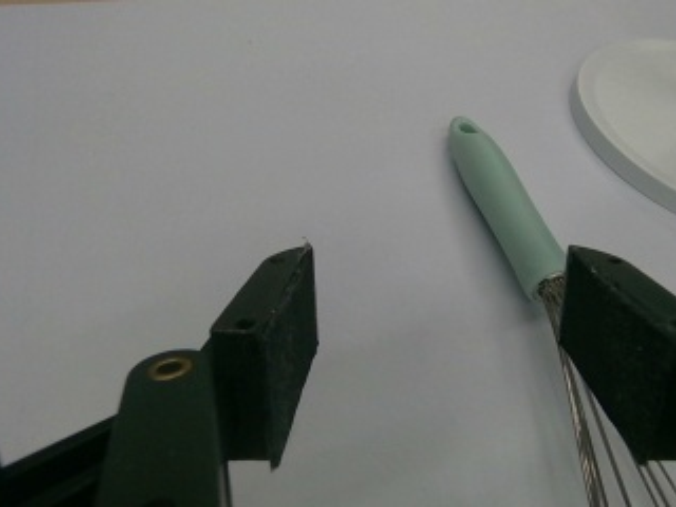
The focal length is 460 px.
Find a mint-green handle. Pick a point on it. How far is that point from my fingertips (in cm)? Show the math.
Where the fingertips would meet: pixel (430, 284), depth: about 11.4 cm
Mint-green handle: pixel (535, 254), depth: about 18.4 cm
Forward = object depth - fingertip depth = 18.4 - 11.4 = 7.0 cm
Right of the fingertips: about 4.8 cm
Down from the fingertips: about -0.7 cm
Distance = sqrt(forward^2 + right^2 + down^2) = sqrt(7.0^2 + 4.8^2 + (-0.7)^2) = 8.5 cm
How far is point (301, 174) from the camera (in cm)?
23.6
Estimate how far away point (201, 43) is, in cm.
30.7
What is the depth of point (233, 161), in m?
0.237
